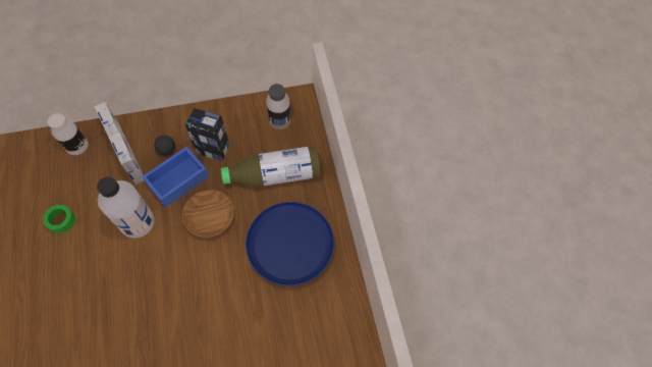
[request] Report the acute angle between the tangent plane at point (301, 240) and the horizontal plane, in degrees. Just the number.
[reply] 0
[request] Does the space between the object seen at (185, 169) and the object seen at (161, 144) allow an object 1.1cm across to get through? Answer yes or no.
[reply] Yes
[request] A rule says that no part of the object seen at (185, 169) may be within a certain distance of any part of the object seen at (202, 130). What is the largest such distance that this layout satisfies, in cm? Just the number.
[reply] 1.1
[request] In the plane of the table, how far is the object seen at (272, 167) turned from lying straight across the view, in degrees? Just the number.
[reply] 11
